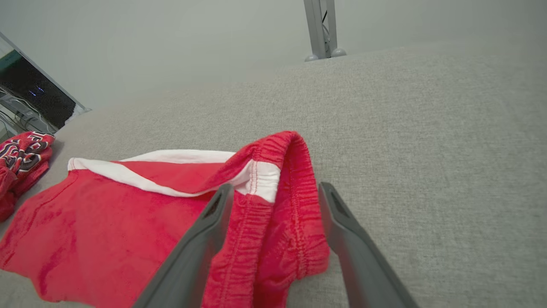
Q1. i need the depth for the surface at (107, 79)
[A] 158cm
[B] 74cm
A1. B

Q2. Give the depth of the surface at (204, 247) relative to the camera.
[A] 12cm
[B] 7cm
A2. B

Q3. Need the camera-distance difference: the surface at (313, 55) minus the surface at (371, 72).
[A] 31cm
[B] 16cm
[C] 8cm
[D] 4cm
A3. A

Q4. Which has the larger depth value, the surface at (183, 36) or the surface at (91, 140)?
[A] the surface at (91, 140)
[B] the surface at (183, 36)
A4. B

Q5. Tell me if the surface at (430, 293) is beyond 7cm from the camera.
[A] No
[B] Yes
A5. B

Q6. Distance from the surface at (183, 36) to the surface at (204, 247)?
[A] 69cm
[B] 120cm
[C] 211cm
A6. A

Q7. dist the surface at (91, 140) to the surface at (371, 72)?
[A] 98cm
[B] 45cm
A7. B

